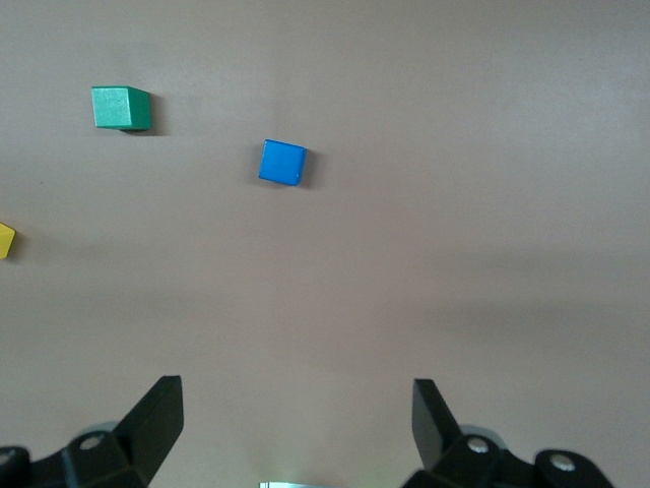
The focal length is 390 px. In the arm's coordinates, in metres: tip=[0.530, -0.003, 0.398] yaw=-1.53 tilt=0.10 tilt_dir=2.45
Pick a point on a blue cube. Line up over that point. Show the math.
Blue cube: at (282, 158)
Where the gripper would land: (336, 232)
Gap right in the picture ≈ -0.066 m
Gap up in the picture ≈ 0.104 m
Picture right, in the arm's axes = (cos(yaw), sin(yaw)) = (cos(-1.53), sin(-1.53)) = (0.041, -0.999)
Picture up, in the arm's axes = (-sin(yaw), cos(yaw)) = (0.999, 0.041)
Move = gap right × picture right + gap up × picture up = -0.066 × (0.041, -0.999) + 0.104 × (0.999, 0.041) = (0.101, 0.070) m
Goal = tip + move = (0.530, -0.003) + (0.101, 0.070) = (0.631, 0.067) m
Length of the move = √(0.101² + 0.070²) = 0.123 m
Lined up to begin with (within 0.02 m)? 0.123 ≥ 0.02, so no
